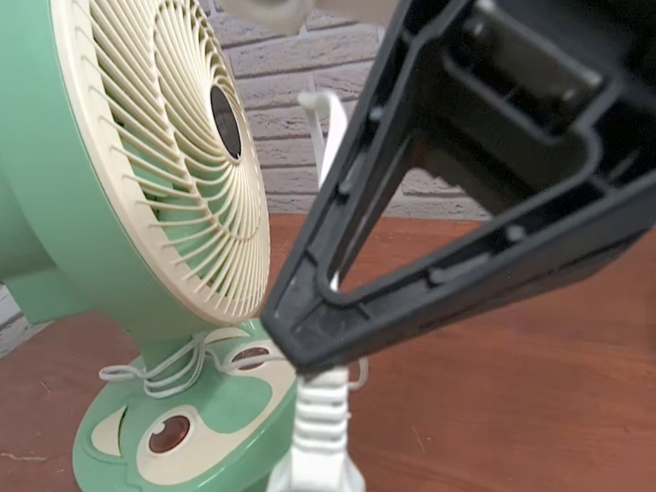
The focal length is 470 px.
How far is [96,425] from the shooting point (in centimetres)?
37.0

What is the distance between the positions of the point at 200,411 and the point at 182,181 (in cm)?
18.8

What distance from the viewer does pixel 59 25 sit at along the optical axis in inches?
7.40

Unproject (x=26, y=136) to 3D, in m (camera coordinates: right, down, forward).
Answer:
(-0.123, -0.041, 0.194)

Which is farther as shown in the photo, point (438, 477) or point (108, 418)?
point (108, 418)

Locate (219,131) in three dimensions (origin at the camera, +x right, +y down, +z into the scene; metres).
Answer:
(-0.065, -0.063, 0.287)

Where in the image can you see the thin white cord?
(321, 152)

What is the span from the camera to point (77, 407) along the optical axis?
1.409 ft

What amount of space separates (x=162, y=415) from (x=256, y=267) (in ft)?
0.446

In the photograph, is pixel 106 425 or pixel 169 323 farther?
pixel 106 425

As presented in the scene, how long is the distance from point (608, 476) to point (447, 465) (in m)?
0.096

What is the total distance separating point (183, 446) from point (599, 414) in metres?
0.292

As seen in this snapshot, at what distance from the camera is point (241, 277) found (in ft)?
0.987

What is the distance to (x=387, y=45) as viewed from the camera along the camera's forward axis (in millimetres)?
120

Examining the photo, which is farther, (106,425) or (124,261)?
(106,425)

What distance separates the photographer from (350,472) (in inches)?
4.42

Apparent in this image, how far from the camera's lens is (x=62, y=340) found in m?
0.541

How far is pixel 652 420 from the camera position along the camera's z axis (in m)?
0.311
